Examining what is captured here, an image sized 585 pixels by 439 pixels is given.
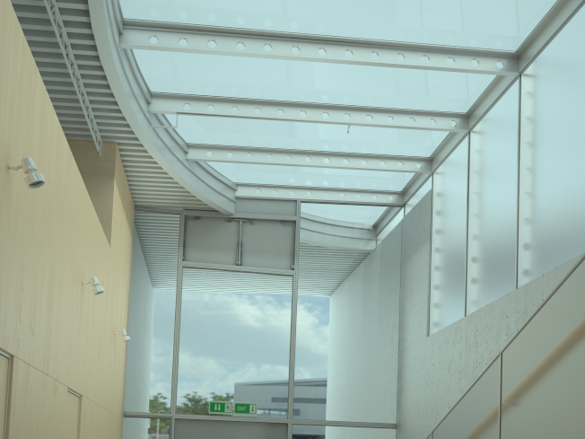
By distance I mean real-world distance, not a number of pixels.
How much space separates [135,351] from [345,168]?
15.1 ft

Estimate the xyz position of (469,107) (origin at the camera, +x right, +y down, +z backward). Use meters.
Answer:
(2.42, -1.48, -10.89)

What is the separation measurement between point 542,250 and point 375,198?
676cm

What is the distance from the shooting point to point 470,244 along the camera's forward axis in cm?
1045

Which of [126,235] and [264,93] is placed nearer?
[264,93]

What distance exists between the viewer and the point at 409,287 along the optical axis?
43.4ft

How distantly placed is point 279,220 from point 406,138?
120 inches

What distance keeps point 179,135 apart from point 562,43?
5.69 m

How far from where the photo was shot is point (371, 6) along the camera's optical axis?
859cm

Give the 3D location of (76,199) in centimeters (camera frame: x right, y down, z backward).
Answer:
(-203, -15, -768)

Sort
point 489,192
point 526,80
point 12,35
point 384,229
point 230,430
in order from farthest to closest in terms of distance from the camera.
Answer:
point 384,229, point 230,430, point 489,192, point 526,80, point 12,35

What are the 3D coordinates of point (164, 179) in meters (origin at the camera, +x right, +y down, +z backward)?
(-1.92, -0.54, -12.31)

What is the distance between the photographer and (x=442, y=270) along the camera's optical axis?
11554mm

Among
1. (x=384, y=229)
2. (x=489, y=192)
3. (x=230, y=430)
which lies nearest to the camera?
(x=489, y=192)

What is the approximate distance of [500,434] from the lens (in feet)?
15.4

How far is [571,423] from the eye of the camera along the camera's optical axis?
378 cm

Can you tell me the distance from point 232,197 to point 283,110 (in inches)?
132

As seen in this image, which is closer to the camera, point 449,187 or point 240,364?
point 449,187

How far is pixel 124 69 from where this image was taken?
924 centimetres

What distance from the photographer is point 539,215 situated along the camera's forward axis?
8.33m

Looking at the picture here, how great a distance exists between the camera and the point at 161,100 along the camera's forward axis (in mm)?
10620

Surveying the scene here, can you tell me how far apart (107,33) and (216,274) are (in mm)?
6090

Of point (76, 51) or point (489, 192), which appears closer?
point (76, 51)
